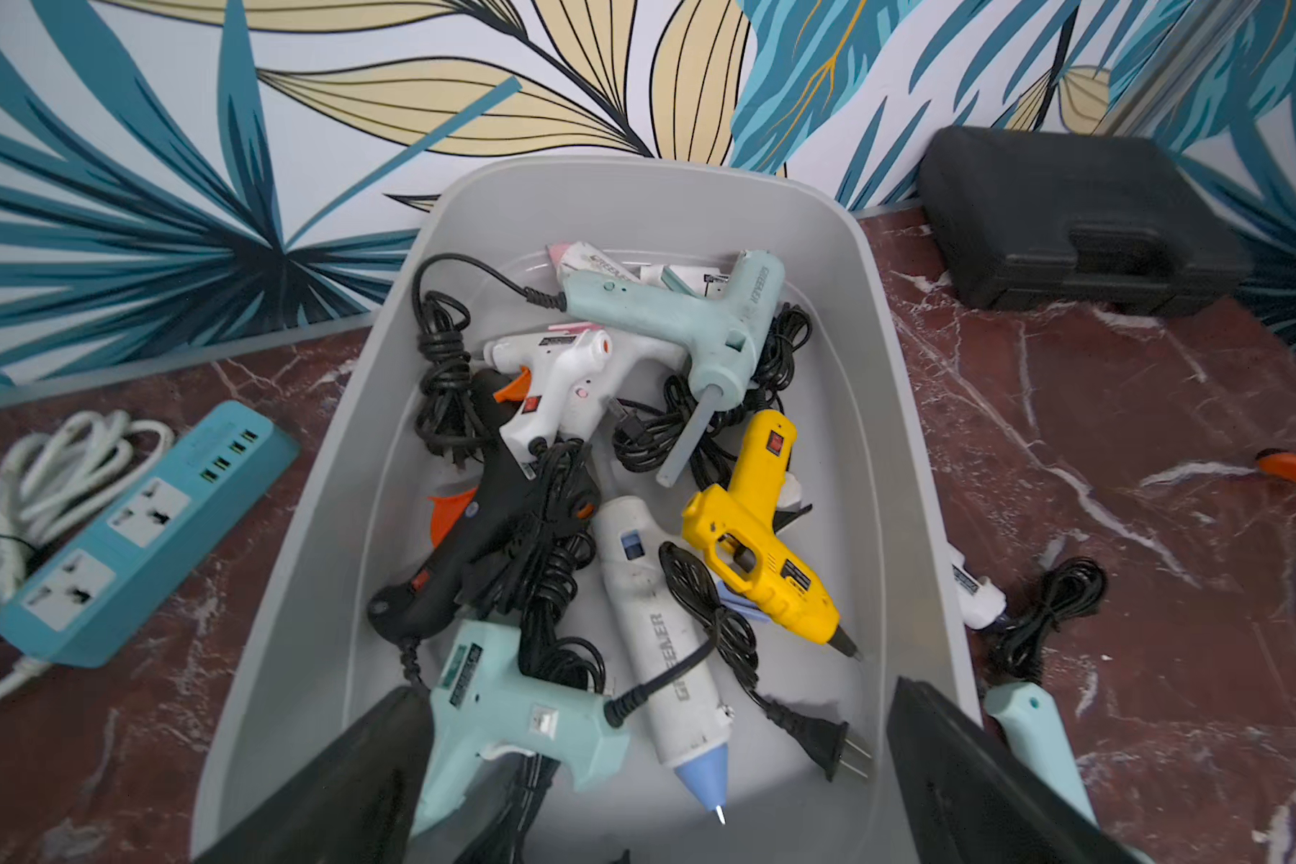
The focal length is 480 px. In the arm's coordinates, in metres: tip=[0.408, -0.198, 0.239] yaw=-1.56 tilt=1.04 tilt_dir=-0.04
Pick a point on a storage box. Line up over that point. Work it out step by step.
Storage box: pixel (657, 211)
Spot straight below the gripper: (632, 734)
Offset right in the picture: about 0.011 m
Offset up in the picture: about 0.363 m
Picture right, in the arm's axes = (cos(yaw), sin(yaw)) = (cos(-1.56), sin(-1.56)) = (0.011, -1.000)
Picture up, in the arm's axes = (-sin(yaw), cos(yaw)) = (1.000, 0.011)
Move = offset right * picture right + offset up * picture up = 0.011 * (0.011, -1.000) + 0.363 * (1.000, 0.011) = (0.363, -0.007) m
Goal = tip + move = (0.408, -0.198) + (0.363, -0.007) = (0.771, -0.205) m
Length of the move = sqrt(0.363^2 + (-0.007)^2) = 0.363 m
Already lined up (within 0.02 m)? 0.363 >= 0.02, so no
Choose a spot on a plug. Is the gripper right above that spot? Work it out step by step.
Plug: pixel (835, 751)
Spot straight below the gripper: (632, 734)
Offset right in the picture: about 0.113 m
Offset up in the picture: about -0.005 m
Picture right, in the arm's axes = (cos(yaw), sin(yaw)) = (cos(-1.56), sin(-1.56)) = (0.011, -1.000)
Picture up, in the arm's axes = (-sin(yaw), cos(yaw)) = (1.000, 0.011)
Move = offset right * picture right + offset up * picture up = 0.113 * (0.011, -1.000) + (-0.005) * (1.000, 0.011) = (-0.004, -0.113) m
Goal = tip + move = (0.408, -0.198) + (-0.004, -0.113) = (0.404, -0.311) m
Length of the move = sqrt((-0.004)^2 + (-0.113)^2) = 0.113 m
Lined up (within 0.02 m)? 0.113 >= 0.02, so no
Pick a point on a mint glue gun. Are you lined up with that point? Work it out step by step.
Mint glue gun: pixel (499, 712)
Spot straight below the gripper: (632, 734)
Offset right in the picture: about -0.063 m
Offset up in the picture: about 0.009 m
Picture right, in the arm's axes = (cos(yaw), sin(yaw)) = (cos(-1.56), sin(-1.56)) = (0.011, -1.000)
Picture up, in the arm's axes = (-sin(yaw), cos(yaw)) = (1.000, 0.011)
Move = offset right * picture right + offset up * picture up = -0.063 * (0.011, -1.000) + 0.009 * (1.000, 0.011) = (0.008, 0.063) m
Goal = tip + move = (0.408, -0.198) + (0.008, 0.063) = (0.416, -0.135) m
Length of the move = sqrt(0.008^2 + 0.063^2) = 0.064 m
Lined up (within 0.02 m)? 0.064 >= 0.02, so no
